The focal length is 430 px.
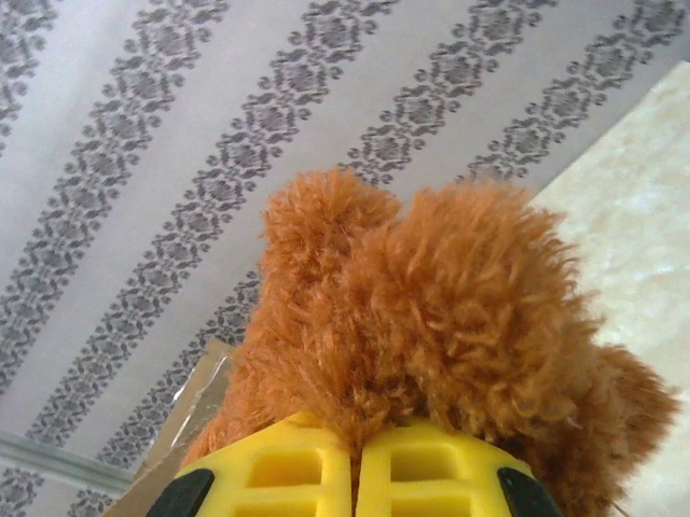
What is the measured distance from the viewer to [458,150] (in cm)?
54.0

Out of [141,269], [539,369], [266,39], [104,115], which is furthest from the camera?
[141,269]

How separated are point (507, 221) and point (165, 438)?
65.4cm

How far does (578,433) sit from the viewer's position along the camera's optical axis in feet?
0.278

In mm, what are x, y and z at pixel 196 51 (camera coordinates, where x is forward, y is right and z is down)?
(467, -165, -235)

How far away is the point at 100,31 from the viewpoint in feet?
1.483

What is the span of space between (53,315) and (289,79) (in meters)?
0.523

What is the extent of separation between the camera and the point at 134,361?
0.722 metres

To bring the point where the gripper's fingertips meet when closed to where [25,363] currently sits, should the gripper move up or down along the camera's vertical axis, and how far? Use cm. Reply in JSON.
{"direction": "down", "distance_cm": 13.6}

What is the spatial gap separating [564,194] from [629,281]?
0.544 ft

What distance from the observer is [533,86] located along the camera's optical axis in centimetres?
50.0

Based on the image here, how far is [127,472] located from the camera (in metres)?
0.893

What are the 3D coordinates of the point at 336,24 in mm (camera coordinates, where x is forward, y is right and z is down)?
(456, -9, -259)

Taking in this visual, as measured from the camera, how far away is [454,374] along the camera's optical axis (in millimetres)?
76

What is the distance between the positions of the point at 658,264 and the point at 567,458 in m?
0.395

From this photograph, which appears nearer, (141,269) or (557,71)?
(557,71)

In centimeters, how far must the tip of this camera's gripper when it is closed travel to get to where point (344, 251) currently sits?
3.8

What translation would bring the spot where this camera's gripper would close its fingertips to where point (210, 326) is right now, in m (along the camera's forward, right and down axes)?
(0.594, -0.219, 0.068)

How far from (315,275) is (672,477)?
35.4 centimetres

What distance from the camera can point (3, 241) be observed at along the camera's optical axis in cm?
58.7

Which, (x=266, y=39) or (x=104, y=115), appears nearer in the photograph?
(x=266, y=39)

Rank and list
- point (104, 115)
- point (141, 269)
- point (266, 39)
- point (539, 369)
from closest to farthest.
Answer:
point (539, 369), point (266, 39), point (104, 115), point (141, 269)

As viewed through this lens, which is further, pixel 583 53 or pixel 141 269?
pixel 141 269

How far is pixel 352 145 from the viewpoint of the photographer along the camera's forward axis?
0.532m

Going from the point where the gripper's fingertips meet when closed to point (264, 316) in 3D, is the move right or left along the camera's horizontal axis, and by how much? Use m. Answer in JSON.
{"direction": "left", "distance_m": 0.019}

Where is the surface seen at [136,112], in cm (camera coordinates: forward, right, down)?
(50.0, -24.8, -17.9)

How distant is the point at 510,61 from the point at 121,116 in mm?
461
